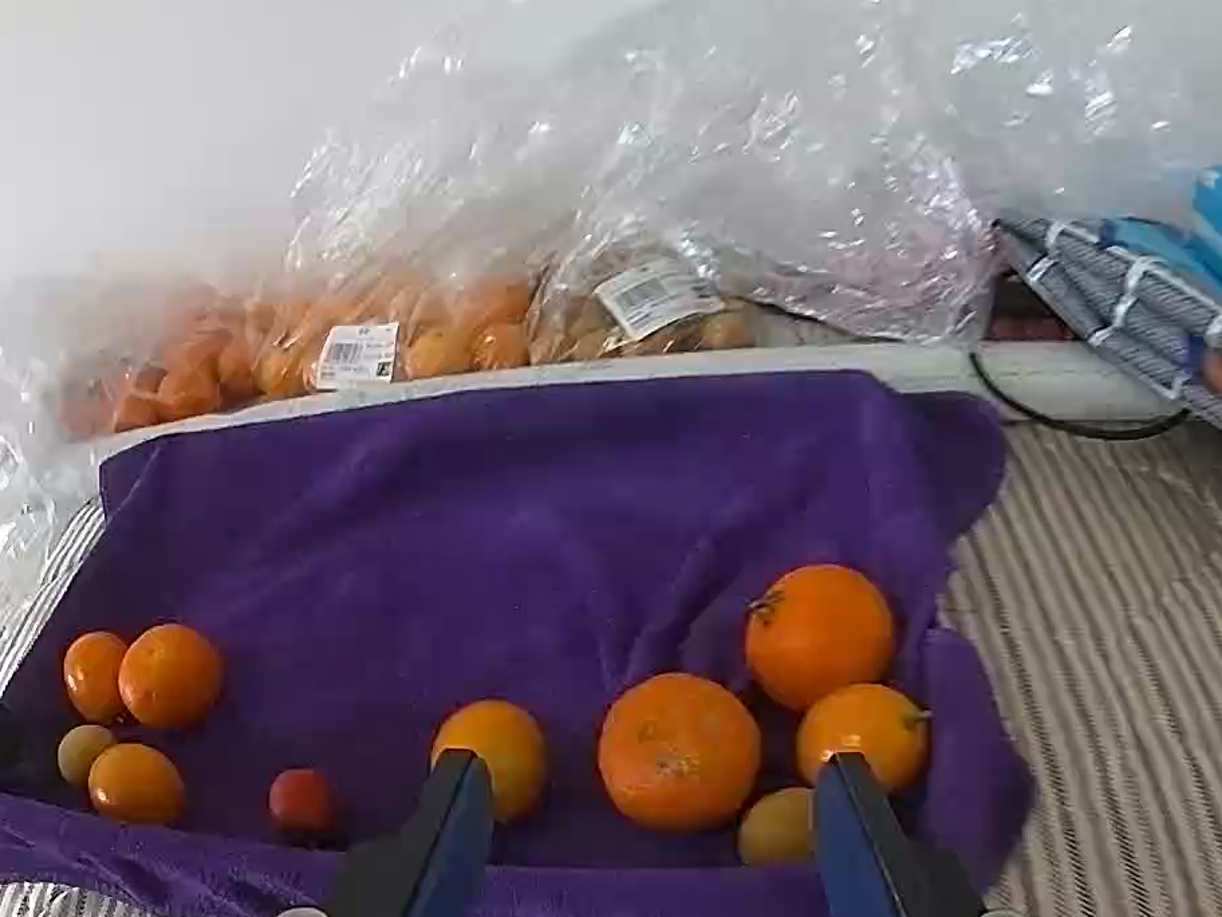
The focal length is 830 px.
If the camera panned left, would the small red fruit at pixel 303,809's distance from the centre of the view grow?
=> no
Which would be the incorrect pick if the instruction was 'take the one on the left in this view', the small red fruit at pixel 303,809 or the orange at pixel 675,742?
=> the orange
